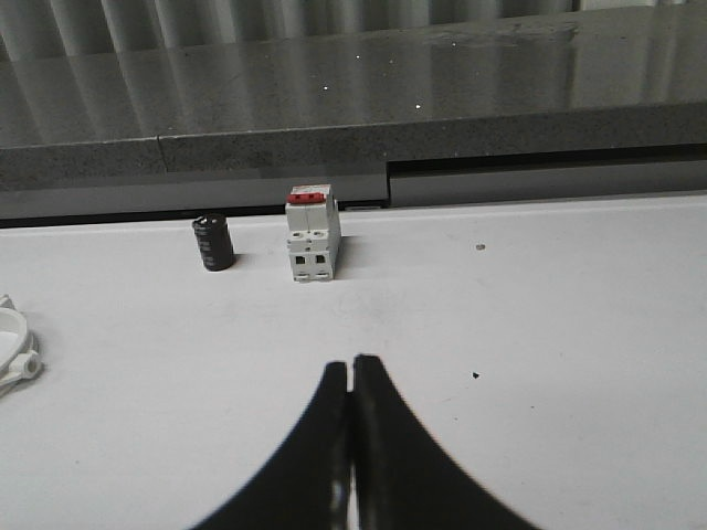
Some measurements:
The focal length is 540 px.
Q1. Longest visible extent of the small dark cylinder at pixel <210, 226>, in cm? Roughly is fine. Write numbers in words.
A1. five centimetres

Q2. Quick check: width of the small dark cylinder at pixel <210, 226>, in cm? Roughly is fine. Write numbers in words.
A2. three centimetres

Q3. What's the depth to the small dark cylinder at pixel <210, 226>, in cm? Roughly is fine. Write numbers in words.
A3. forty-eight centimetres

